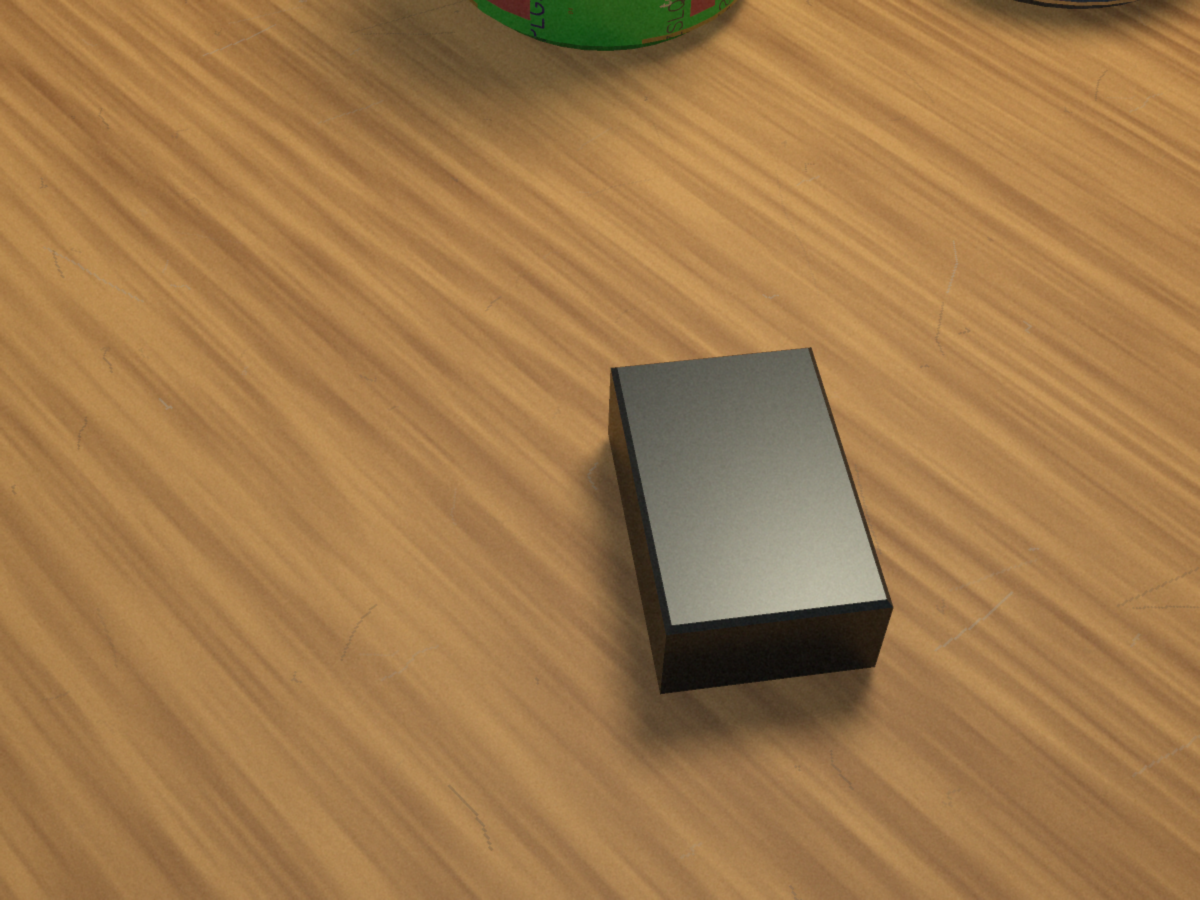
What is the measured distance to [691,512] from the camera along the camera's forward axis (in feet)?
0.892

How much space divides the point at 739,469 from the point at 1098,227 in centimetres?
12.4

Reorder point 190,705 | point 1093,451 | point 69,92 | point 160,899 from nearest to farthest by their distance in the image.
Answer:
point 160,899 → point 190,705 → point 1093,451 → point 69,92

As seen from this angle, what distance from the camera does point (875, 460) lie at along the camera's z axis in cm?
30.8

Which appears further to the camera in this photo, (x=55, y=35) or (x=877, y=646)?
(x=55, y=35)

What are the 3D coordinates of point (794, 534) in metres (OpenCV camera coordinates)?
(0.033, 0.015, 0.269)

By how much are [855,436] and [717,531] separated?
54 mm

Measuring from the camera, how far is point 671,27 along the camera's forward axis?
377 mm

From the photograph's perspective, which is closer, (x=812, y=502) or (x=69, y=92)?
(x=812, y=502)

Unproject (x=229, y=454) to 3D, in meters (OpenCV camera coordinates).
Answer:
(-0.072, 0.001, 0.305)

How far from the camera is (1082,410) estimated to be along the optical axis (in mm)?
317

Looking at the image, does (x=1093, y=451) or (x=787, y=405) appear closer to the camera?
(x=787, y=405)

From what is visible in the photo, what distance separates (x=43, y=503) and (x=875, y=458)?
16.0 centimetres

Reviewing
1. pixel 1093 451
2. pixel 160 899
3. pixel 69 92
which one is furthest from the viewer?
pixel 69 92

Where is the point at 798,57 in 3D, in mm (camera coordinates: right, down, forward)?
(49, -96, 385)

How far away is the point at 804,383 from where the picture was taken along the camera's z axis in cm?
29.1

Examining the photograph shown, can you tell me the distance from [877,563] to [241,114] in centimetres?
19.2

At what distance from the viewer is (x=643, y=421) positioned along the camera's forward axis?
0.933 ft

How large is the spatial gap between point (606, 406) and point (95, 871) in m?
0.129

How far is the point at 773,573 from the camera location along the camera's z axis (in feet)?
0.868

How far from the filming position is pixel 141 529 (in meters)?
0.294

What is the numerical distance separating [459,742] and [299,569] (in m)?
0.047

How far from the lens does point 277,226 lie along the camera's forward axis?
0.345 m
